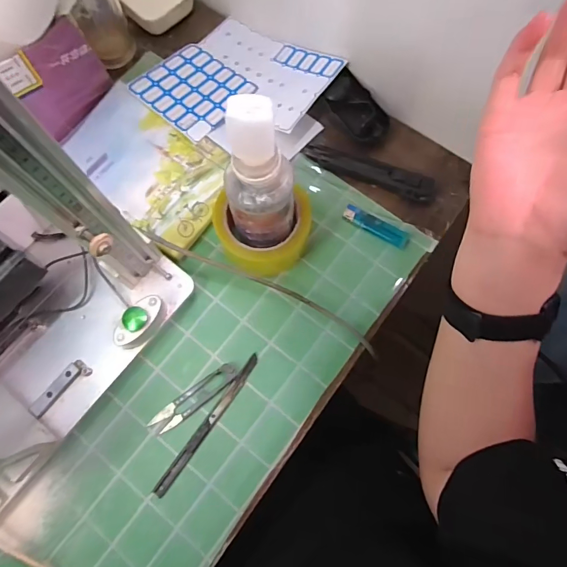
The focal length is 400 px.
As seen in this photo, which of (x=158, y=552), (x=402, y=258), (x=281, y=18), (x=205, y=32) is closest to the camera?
(x=158, y=552)

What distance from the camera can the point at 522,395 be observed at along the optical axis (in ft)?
1.02

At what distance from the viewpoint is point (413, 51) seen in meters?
0.41

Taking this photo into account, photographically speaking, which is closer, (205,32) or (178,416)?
(178,416)

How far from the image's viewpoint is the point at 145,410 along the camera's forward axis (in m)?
0.41

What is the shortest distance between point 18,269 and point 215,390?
0.690 feet

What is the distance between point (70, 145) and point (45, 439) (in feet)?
1.09

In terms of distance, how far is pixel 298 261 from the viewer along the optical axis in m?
0.46

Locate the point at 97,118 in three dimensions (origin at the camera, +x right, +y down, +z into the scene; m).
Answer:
(-0.230, -0.203, 0.495)

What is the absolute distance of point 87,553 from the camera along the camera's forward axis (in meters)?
0.38

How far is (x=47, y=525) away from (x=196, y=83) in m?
0.52

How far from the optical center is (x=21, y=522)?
386mm

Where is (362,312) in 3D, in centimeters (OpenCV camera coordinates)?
(8.6, 3.1, 43.5)

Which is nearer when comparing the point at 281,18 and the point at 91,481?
the point at 91,481

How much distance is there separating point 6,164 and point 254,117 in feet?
0.50

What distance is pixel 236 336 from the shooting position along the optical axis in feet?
1.42

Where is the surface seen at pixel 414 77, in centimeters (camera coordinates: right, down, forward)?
(13.9, -21.9, 42.7)

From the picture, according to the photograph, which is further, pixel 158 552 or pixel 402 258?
pixel 402 258

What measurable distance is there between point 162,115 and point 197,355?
0.950 feet

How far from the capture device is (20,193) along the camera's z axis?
9.64 inches

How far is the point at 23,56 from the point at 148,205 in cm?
17.8

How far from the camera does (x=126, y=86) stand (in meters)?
0.50

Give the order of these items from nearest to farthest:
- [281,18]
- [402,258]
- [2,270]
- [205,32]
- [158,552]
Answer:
[2,270], [158,552], [402,258], [281,18], [205,32]
